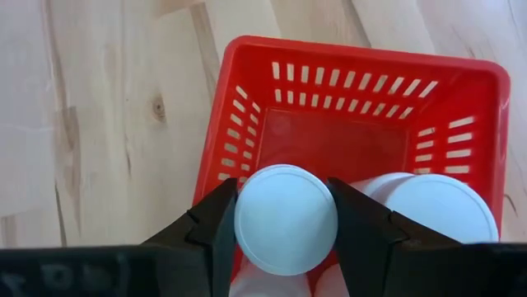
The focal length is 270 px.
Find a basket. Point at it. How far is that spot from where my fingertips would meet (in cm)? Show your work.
Where the fingertips would meet: pixel (288, 192), depth ≈ 10.9 cm
Basket: pixel (246, 107), depth ≈ 13.9 cm
Forward = object depth - fingertip depth = 13.9 - 10.9 = 3.0 cm
Right of the fingertips ≈ -1.9 cm
Down from the fingertips ≈ -3.8 cm
Straight-line distance = √(forward² + right² + down²) = √(3.0² + (-1.9)² + (-3.8)²) = 5.2 cm
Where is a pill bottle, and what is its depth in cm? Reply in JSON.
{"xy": [286, 219], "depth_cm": 8.7}
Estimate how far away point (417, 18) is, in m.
0.165
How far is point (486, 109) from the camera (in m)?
0.104
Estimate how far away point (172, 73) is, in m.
0.182
